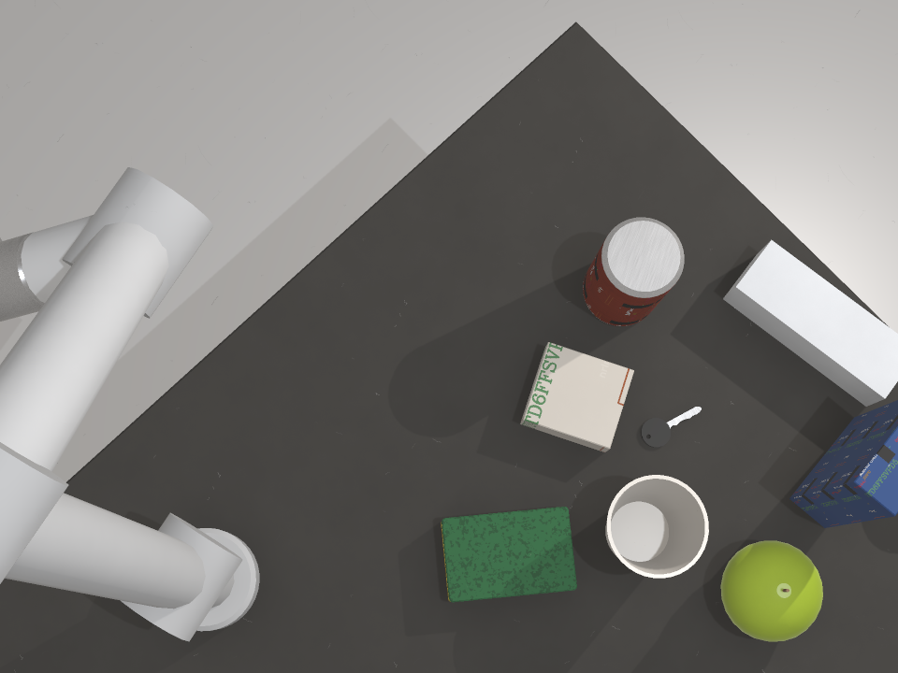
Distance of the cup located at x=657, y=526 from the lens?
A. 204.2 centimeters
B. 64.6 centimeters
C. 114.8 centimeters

C. 114.8 centimeters

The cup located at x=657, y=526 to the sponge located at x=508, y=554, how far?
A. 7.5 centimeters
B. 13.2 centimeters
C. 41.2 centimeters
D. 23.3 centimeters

B. 13.2 centimeters

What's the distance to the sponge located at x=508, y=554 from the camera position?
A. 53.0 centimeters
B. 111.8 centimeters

B. 111.8 centimeters

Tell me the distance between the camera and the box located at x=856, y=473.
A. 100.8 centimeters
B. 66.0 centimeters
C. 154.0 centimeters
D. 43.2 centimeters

A. 100.8 centimeters

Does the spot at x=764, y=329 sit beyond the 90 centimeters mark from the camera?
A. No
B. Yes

B. Yes

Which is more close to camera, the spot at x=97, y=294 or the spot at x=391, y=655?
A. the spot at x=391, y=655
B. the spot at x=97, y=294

B. the spot at x=97, y=294

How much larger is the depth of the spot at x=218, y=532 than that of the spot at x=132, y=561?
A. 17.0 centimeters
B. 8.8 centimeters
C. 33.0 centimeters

C. 33.0 centimeters

